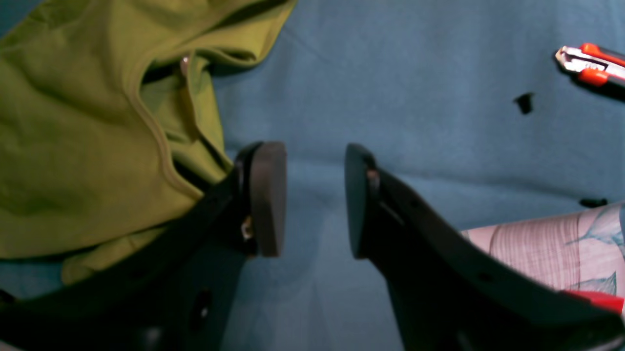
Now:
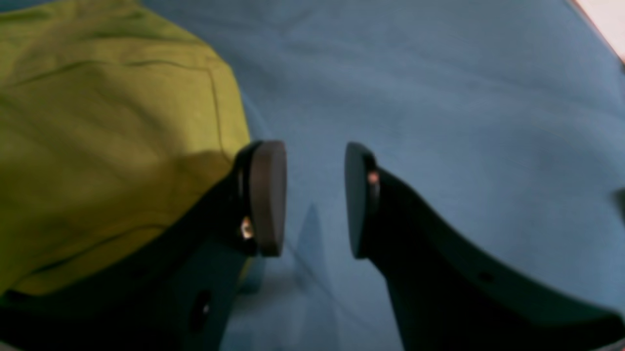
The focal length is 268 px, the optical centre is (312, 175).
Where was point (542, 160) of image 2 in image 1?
out of view
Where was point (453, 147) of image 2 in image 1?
out of view
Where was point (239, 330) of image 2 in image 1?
[252, 74]
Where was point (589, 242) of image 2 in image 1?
out of view
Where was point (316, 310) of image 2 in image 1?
[302, 54]
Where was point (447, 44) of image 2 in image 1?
out of view
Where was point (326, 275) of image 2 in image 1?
[307, 31]
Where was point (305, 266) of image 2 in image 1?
[293, 28]
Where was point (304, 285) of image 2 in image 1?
[293, 40]
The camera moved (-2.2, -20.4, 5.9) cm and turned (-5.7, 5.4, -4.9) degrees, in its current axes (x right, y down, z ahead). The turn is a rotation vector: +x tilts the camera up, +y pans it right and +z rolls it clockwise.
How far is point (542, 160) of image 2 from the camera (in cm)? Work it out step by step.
Match in image 1: out of view, so can't triangulate
Estimated depth ~ 15.6 cm
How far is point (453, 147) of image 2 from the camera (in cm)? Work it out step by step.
Match in image 1: out of view, so can't triangulate
Estimated depth ~ 15.7 cm
